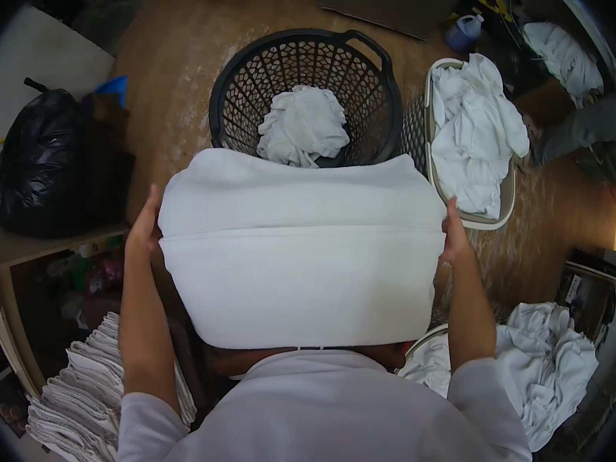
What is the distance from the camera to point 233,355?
0.37m

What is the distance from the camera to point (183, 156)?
84.2cm

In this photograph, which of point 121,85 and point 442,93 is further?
point 121,85

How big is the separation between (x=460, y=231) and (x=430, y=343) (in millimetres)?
349

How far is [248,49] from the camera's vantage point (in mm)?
446

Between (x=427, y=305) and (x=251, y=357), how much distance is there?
1.095ft

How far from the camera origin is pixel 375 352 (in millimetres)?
367

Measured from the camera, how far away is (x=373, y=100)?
0.58 metres

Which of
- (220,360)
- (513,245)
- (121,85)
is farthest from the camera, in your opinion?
(513,245)

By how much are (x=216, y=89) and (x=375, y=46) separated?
405mm

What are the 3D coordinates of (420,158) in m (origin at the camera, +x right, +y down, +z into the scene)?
(0.298, -0.193, 0.555)

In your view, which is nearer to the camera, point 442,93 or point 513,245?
point 442,93

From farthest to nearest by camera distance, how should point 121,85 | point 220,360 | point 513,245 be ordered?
point 513,245
point 121,85
point 220,360

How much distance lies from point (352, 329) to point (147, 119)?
110.2 cm

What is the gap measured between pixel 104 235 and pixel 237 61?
89.1 cm

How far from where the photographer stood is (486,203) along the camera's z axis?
47.6 centimetres

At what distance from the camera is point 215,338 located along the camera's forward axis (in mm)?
356

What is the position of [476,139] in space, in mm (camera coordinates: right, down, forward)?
(392, -213, 413)

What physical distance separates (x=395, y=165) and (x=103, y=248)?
1.15 m

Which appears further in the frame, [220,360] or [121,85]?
[121,85]

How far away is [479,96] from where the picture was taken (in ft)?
1.19

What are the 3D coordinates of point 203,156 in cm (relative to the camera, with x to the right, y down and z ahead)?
(-21.0, -15.2, 42.6)

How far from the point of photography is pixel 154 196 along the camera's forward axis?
380 mm
